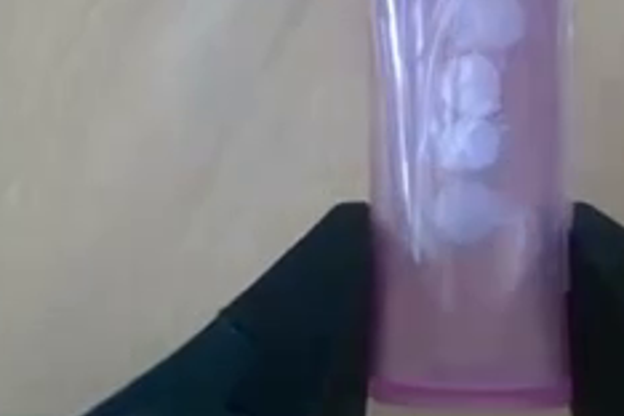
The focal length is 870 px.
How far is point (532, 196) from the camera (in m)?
0.09
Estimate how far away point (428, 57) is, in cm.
9.5
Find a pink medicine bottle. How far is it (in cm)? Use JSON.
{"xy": [465, 116], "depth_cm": 9.4}
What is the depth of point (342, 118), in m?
0.13
